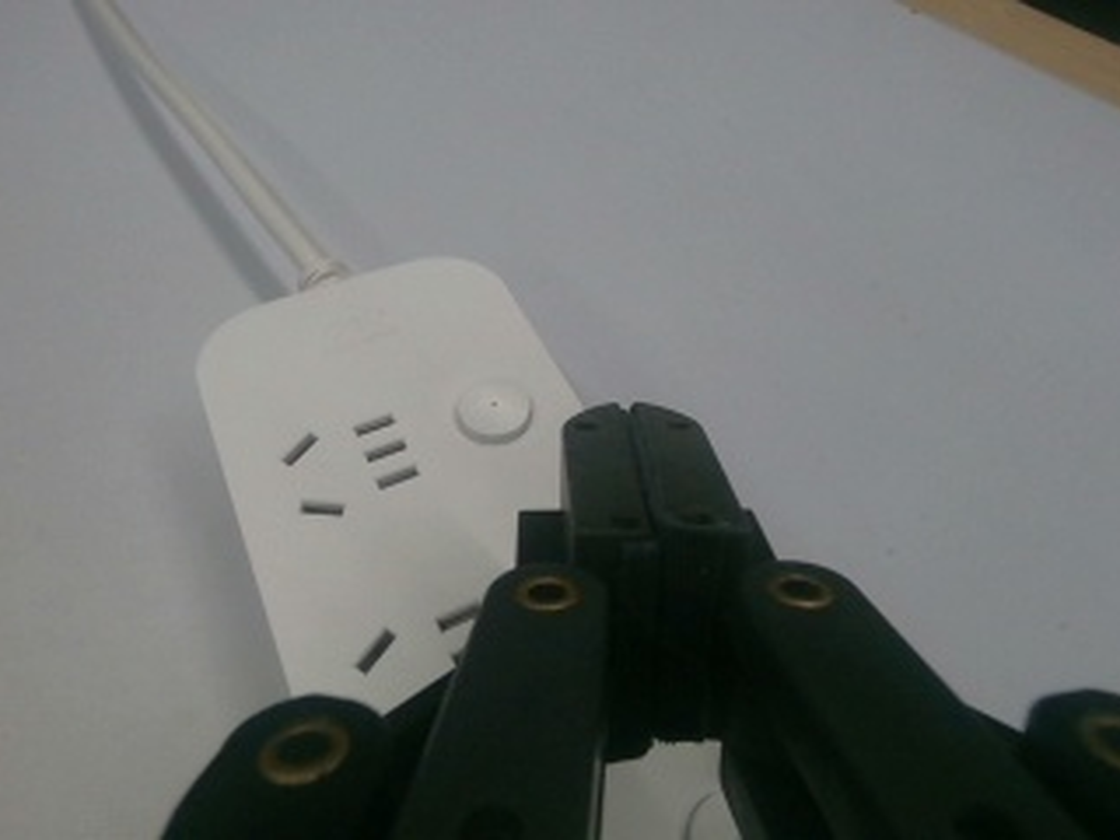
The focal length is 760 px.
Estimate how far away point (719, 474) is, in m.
0.09
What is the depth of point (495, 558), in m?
0.13
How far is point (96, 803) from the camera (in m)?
0.13
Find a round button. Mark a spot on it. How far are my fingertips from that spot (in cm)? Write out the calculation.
Where the fingertips would meet: pixel (601, 464), depth ≈ 11.2 cm
Round button: pixel (495, 418), depth ≈ 14.6 cm
Forward = object depth − fingertip depth = 14.6 − 11.2 = 3.4 cm
Right of the fingertips ≈ -1.8 cm
Down from the fingertips ≈ -0.7 cm
Distance = √(forward² + right² + down²) = √(3.4² + (-1.8)² + (-0.7)²) = 3.9 cm
